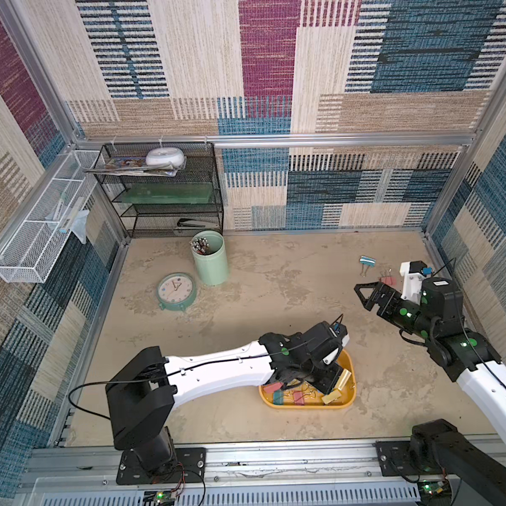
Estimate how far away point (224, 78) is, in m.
0.829
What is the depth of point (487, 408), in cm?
48.6
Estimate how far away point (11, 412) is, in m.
0.719
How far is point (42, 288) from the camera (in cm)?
81.7
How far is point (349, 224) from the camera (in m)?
1.264
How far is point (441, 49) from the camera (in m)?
0.790
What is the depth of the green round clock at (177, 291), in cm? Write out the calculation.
Real size: about 12.9 cm
Endpoints: (157, 291), (197, 291)
Size in pixels = 197 - 157 = 40 px
Focal length: about 320 px
Depth = focal length * real size / size in pixels = 320 * 12.9 / 40 = 103.2 cm
